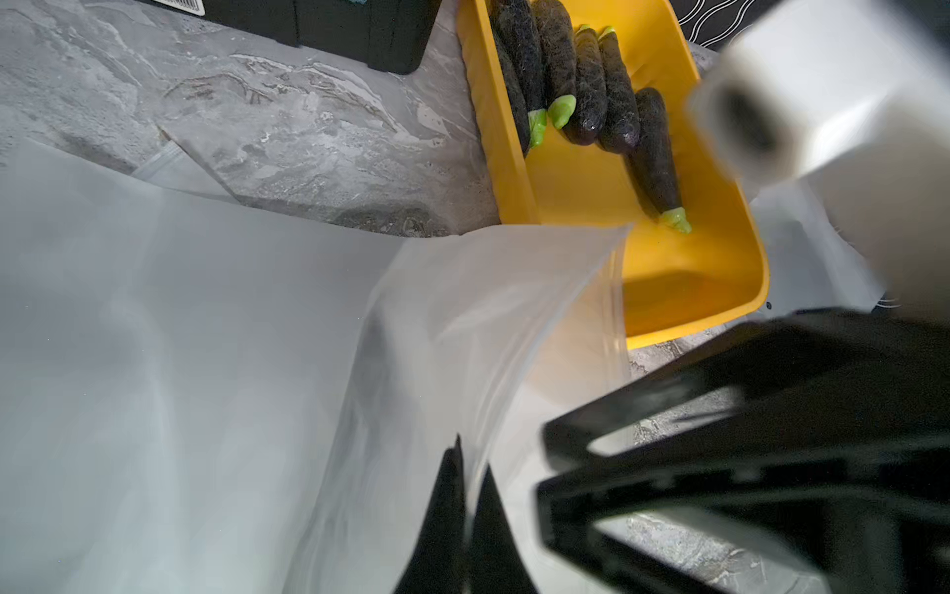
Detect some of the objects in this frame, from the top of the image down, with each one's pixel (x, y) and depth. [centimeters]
- dark purple eggplant: [513, 20], 31.3 cm
- dark purple eggplant: [553, 21], 33.4 cm
- dark purple eggplant: [517, 102], 28.4 cm
- dark purple eggplant: [587, 120], 32.0 cm
- dark purple eggplant: [620, 133], 33.7 cm
- dark purple eggplant: [651, 162], 35.1 cm
- yellow plastic bin: [676, 284], 35.9 cm

